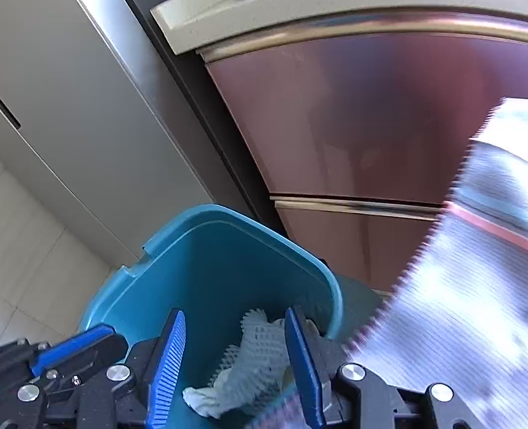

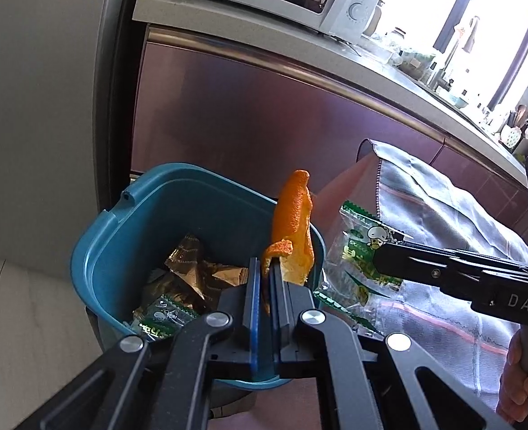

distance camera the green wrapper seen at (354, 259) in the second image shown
Roughly 16.3 cm.

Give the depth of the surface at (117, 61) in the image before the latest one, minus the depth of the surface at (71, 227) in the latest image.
-16.8 cm.

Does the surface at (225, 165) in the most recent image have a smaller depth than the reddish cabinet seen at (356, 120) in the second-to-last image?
No.

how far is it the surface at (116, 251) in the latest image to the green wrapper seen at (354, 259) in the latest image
Roughly 20.1 cm.

